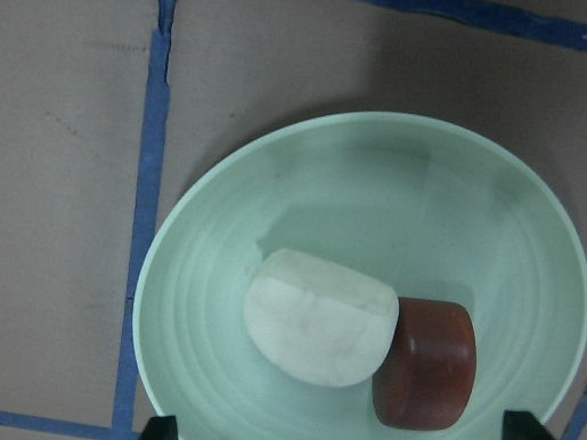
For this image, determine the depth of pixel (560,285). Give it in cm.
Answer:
23.1cm
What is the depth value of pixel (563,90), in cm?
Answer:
22.1cm
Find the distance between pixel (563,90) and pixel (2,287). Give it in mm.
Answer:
265mm
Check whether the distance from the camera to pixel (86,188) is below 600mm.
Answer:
Yes
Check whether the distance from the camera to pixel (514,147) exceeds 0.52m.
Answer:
No
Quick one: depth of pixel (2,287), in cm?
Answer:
24.8cm
